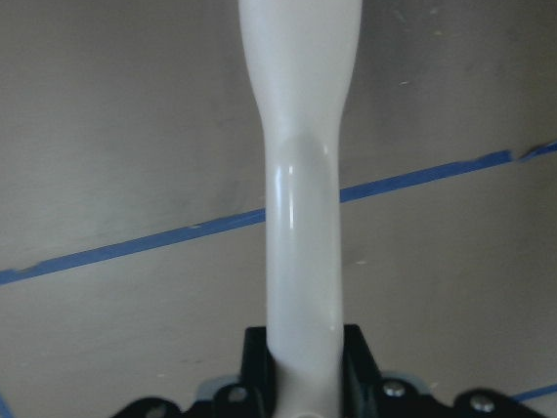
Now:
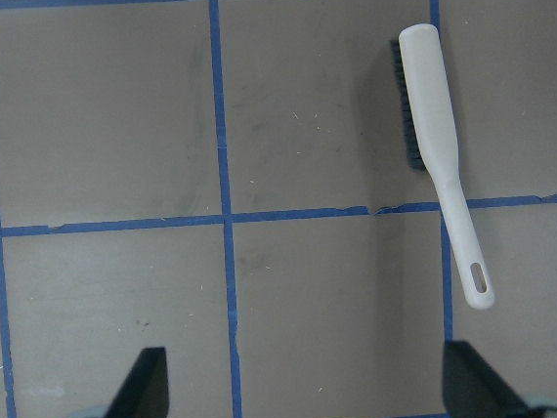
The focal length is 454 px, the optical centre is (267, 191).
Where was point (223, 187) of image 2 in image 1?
hidden
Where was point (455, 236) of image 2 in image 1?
out of view
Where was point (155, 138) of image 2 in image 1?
[153, 98]
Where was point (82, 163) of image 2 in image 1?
[35, 163]
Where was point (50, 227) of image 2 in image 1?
[17, 270]
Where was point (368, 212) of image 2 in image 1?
[511, 159]
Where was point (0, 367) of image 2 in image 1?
out of view
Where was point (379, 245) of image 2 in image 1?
[523, 204]
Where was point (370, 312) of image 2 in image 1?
[504, 289]
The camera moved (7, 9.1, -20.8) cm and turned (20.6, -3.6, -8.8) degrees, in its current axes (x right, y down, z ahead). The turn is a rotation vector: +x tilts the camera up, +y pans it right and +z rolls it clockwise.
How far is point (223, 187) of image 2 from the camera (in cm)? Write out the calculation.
Same point in image 1: hidden, so can't triangulate
Depth ≈ 48.4 cm
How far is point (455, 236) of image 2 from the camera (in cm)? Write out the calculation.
Same point in image 1: out of view, so can't triangulate
Depth ≈ 42.4 cm
